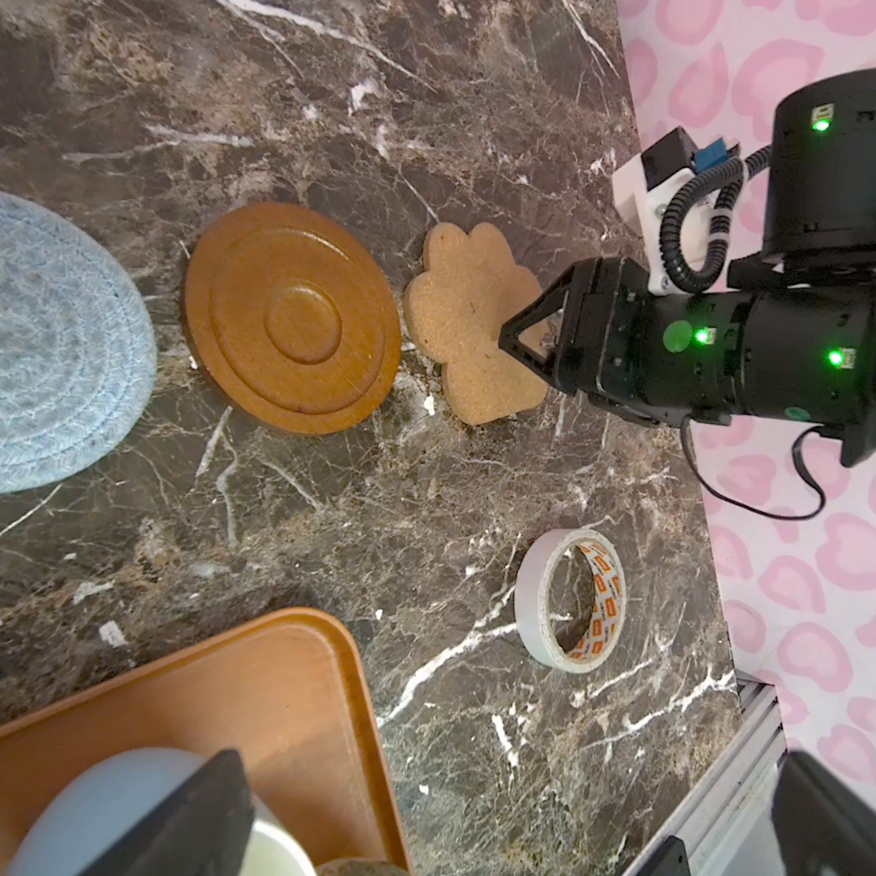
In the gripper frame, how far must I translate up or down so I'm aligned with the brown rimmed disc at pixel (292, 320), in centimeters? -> up by 2.5
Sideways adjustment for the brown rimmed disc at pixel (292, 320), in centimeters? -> left by 10.5
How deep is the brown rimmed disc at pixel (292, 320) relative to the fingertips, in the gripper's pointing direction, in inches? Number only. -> 8.7
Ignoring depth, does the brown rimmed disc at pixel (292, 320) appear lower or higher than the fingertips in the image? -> higher
